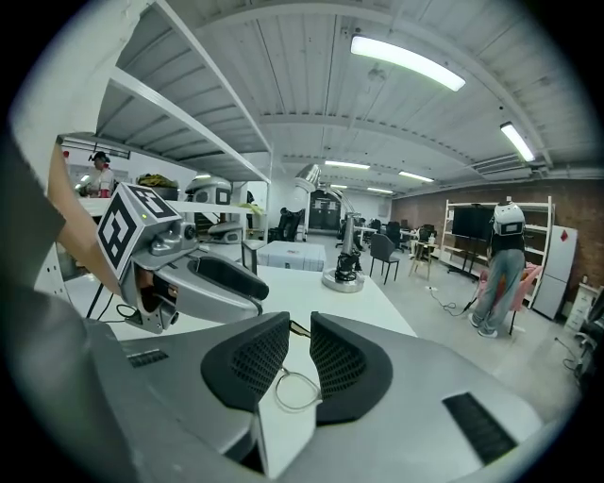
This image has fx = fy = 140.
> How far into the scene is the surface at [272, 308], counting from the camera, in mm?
Roughly 327 millimeters
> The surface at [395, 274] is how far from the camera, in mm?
Roughly 2312 millimeters
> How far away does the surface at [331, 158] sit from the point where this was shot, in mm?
Roughly 3948 millimeters
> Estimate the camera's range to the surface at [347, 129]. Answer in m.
Roughly 2.121 meters
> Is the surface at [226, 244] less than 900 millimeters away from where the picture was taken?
No
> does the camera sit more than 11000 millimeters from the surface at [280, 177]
No
